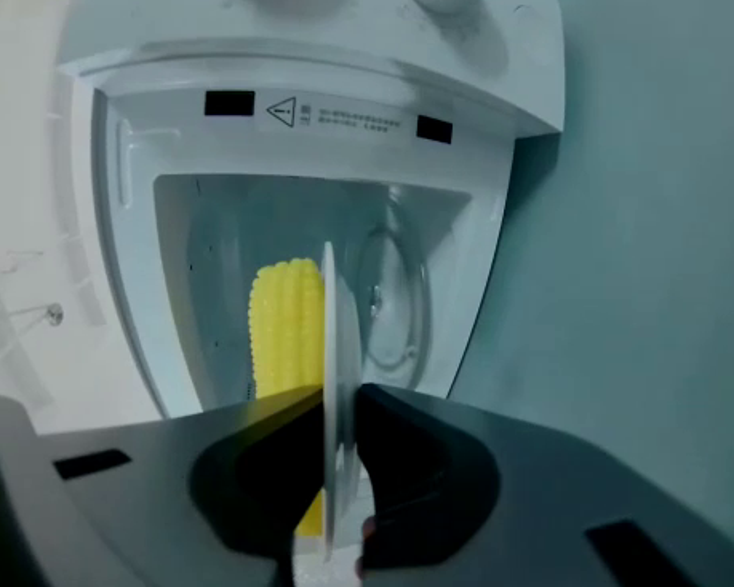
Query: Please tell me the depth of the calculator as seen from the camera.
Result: This photo doesn't show any calculator.
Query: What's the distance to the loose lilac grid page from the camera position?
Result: I can't see the loose lilac grid page here.
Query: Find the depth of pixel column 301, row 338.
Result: 10.6 cm
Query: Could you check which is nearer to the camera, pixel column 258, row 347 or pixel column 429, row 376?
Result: pixel column 258, row 347
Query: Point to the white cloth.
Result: I don't see the white cloth anywhere in the frame.
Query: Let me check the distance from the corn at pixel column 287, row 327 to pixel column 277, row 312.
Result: 0.8 cm
